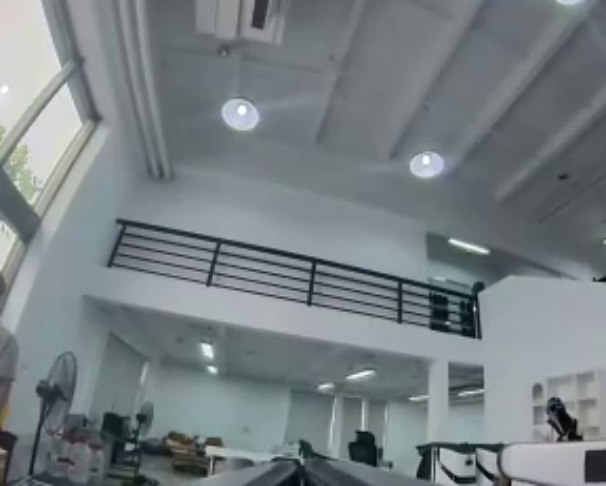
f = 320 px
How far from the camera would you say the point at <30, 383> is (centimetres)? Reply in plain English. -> Seen from the camera, the point at <30, 383> lies at a depth of 246.9 centimetres.
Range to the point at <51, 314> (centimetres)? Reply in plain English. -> The camera is separated from the point at <51, 314> by 291.1 centimetres.
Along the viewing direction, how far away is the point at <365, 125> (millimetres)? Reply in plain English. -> The point at <365, 125> sits 5364 millimetres from the camera.
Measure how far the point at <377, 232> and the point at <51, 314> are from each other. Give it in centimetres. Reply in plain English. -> distance from the point at <377, 232> to the point at <51, 314> is roughly 488.0 centimetres
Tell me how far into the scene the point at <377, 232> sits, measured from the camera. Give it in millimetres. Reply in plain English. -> The distance from the camera to the point at <377, 232> is 5407 millimetres.
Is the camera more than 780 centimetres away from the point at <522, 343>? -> no
